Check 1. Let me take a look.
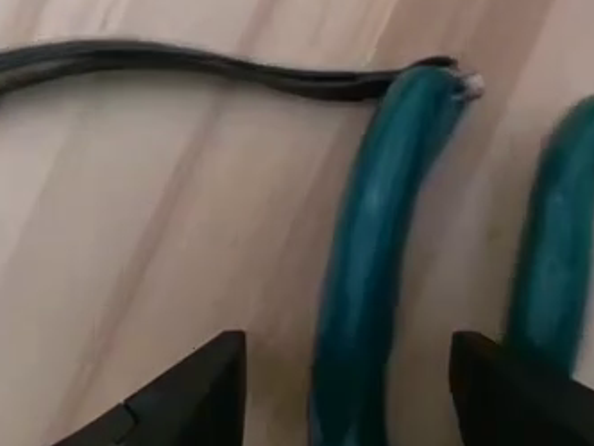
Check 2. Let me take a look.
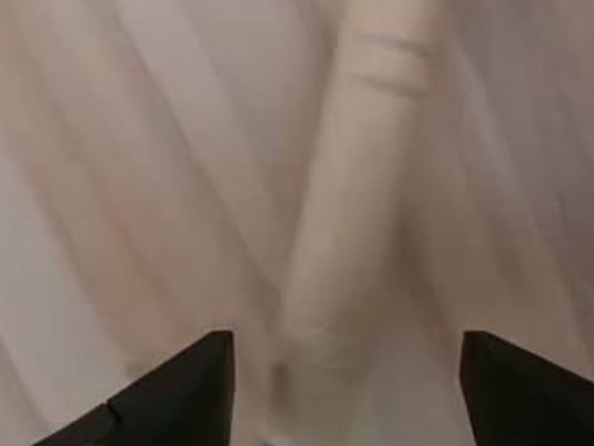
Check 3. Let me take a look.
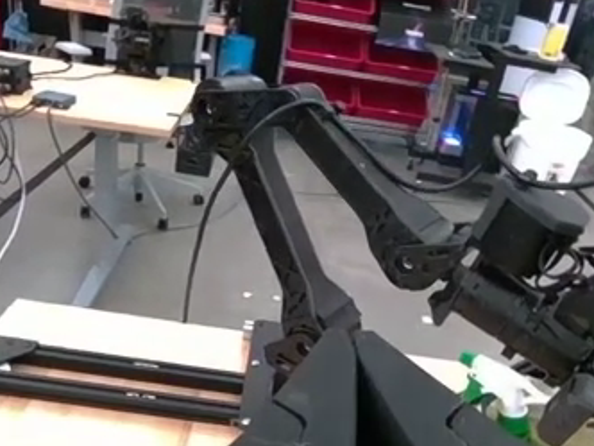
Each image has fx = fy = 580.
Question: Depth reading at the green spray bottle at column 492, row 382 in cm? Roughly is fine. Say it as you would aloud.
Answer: fifty-five centimetres

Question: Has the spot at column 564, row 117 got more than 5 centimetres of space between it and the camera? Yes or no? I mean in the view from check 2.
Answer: yes

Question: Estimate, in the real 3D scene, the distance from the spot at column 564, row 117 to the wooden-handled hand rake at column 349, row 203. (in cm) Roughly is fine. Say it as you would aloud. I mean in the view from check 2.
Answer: five centimetres

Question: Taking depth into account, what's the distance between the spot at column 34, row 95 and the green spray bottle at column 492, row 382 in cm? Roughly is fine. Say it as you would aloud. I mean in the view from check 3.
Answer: one hundred eighty-one centimetres

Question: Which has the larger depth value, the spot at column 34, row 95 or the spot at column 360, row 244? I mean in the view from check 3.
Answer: the spot at column 360, row 244

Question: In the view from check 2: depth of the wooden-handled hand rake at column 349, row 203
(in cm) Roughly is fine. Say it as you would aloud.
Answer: ten centimetres

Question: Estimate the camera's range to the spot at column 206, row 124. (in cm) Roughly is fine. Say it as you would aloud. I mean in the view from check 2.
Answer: twelve centimetres

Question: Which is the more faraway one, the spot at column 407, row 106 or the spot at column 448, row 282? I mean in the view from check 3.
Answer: the spot at column 407, row 106

